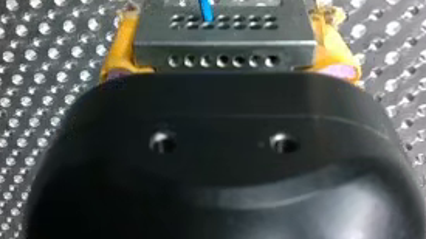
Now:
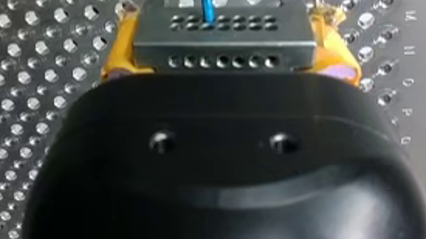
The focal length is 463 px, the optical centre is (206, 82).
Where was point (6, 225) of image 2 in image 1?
hidden
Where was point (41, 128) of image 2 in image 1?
hidden
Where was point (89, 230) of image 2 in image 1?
on the gripper
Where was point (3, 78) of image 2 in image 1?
[55, 54]
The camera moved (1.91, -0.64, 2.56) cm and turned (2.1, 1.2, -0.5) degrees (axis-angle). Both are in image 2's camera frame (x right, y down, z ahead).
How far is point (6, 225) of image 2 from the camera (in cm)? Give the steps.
In image 1: hidden, so can't triangulate
Depth by eye ≈ 38.6 cm
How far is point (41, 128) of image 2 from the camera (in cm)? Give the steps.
In image 1: hidden, so can't triangulate
Depth by eye ≈ 33.6 cm
